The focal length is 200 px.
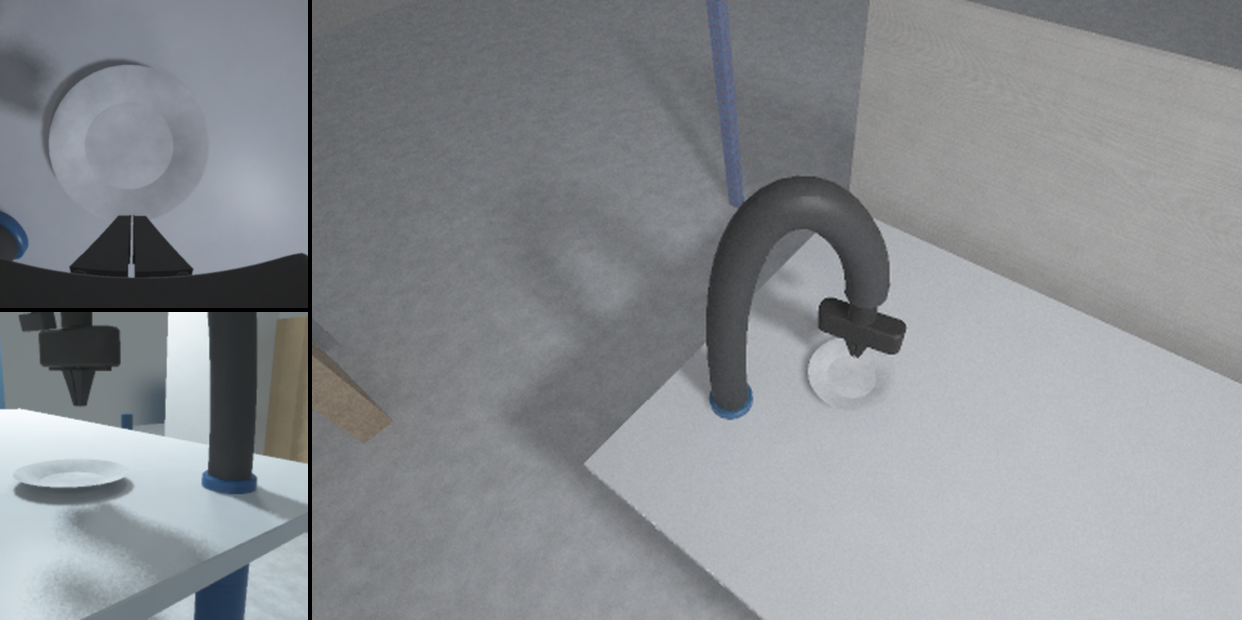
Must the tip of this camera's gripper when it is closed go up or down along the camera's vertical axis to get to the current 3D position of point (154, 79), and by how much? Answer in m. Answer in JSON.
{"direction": "up", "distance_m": 0.124}

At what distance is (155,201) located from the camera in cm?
23.8

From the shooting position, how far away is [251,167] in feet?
0.836

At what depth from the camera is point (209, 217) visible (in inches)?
10.49

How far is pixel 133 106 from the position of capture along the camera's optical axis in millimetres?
218

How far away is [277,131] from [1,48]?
40.3 cm

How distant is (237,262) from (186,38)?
0.363 meters

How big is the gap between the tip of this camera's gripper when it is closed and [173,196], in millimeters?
123

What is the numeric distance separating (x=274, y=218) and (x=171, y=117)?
9.70 inches

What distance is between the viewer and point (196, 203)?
25.9cm

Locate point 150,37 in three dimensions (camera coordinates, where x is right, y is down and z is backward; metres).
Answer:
(-0.002, -0.136, -0.204)

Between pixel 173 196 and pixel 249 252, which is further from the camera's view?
pixel 249 252

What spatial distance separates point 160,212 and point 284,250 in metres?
0.298

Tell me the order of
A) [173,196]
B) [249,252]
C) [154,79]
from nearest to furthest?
[154,79], [173,196], [249,252]

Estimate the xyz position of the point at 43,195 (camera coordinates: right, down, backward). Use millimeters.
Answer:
(-150, 57, -236)

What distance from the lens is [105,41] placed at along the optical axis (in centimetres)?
20.0

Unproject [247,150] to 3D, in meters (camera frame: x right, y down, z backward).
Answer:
(0.127, -0.005, -0.248)

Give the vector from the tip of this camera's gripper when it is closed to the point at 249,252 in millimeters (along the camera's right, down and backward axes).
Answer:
(189, 131, -178)

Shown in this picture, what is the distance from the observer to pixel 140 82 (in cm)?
20.3

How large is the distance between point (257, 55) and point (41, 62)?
0.280m

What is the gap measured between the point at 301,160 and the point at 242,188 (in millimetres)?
124

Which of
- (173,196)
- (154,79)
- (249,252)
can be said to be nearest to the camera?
(154,79)

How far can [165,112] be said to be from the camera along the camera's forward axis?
0.723ft

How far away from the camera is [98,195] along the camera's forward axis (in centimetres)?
23.1
